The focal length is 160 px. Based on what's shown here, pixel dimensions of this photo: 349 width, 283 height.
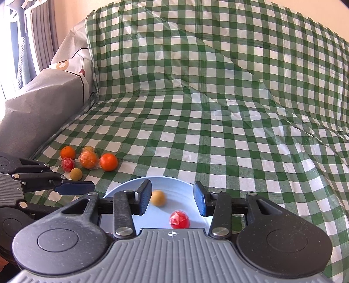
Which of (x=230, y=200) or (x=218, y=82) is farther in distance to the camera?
(x=218, y=82)

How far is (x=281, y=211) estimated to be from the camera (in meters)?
0.063

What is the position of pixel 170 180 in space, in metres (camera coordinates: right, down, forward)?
(-0.004, 0.058, 0.272)

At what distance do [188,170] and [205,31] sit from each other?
0.457m

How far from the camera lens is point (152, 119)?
0.459 meters

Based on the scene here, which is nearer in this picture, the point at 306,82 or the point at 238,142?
the point at 238,142

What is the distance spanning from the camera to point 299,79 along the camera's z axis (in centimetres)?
43.3

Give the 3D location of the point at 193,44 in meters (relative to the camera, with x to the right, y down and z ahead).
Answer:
(0.071, -0.340, 0.468)

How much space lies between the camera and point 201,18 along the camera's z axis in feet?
1.394

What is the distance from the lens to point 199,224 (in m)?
0.226

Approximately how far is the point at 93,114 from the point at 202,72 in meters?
0.383

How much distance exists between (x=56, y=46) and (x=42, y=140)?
31.63 inches

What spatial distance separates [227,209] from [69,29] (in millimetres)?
1121

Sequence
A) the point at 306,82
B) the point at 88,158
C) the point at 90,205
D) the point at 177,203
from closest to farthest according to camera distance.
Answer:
the point at 90,205, the point at 177,203, the point at 88,158, the point at 306,82

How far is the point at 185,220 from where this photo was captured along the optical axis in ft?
0.698

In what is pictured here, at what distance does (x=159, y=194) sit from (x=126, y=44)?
21.35 inches

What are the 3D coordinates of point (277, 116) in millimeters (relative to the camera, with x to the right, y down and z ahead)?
(310, -86, 404)

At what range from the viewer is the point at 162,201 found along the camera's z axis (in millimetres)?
250

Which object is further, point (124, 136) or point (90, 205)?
point (124, 136)

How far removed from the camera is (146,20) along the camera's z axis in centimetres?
46.0

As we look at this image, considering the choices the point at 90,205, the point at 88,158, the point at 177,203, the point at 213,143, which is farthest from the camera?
the point at 213,143

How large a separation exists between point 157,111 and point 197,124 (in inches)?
5.17

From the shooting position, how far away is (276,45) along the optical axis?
1.354ft
